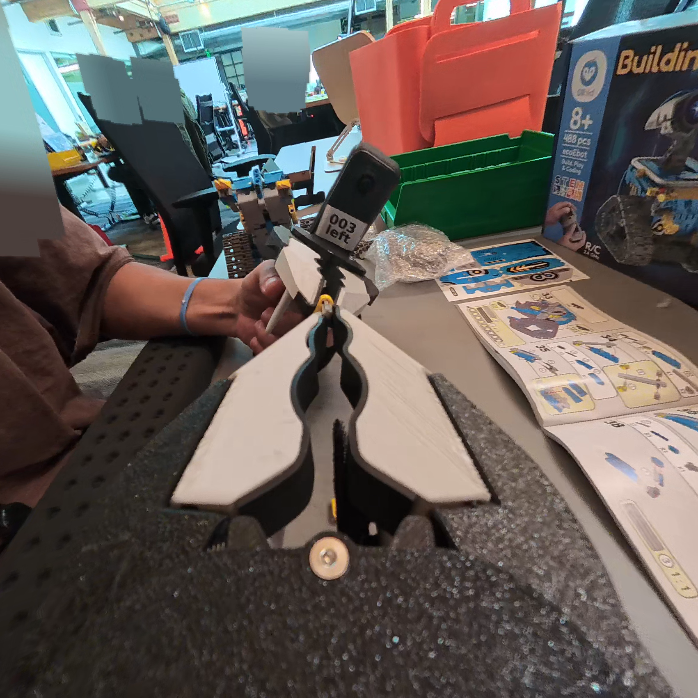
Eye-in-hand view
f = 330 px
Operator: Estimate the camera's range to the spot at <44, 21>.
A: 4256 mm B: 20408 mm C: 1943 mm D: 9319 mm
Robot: A: 4256 mm
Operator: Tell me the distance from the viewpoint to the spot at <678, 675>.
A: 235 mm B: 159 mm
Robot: B: 159 mm
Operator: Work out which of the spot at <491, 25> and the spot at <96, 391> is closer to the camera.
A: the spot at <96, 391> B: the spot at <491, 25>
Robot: B: the spot at <491, 25>
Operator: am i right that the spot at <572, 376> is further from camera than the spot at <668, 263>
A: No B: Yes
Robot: A: No
